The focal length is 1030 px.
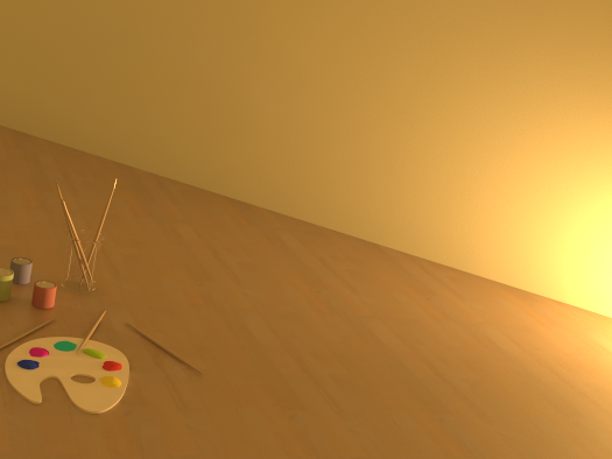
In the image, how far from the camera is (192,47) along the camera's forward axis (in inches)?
161

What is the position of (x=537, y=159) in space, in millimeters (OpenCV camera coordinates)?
(787, -244, 3635)

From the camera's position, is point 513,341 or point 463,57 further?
point 463,57

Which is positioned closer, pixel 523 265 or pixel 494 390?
pixel 494 390

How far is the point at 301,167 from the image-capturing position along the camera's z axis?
13.1 feet

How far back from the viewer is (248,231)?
3.75 meters

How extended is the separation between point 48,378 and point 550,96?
2.03 m

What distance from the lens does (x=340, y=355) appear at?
9.30 ft

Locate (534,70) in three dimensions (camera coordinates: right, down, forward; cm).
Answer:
(77, -54, 358)

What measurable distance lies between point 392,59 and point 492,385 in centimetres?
138

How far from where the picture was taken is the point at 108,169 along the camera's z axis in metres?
4.18

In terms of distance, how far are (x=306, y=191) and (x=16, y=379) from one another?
6.19ft

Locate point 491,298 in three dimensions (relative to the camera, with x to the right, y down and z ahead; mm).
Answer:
(614, 229, 3573)

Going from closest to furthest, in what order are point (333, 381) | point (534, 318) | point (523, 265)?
point (333, 381), point (534, 318), point (523, 265)

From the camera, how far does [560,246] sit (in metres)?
3.66

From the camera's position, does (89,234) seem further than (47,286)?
Yes

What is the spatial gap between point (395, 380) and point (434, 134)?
4.14 feet

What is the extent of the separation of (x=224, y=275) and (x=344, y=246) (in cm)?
69

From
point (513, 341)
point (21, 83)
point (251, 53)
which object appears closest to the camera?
point (513, 341)

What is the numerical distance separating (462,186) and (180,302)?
49.8 inches

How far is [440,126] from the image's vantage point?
12.3 ft

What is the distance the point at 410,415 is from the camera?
258 cm

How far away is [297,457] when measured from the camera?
7.41ft
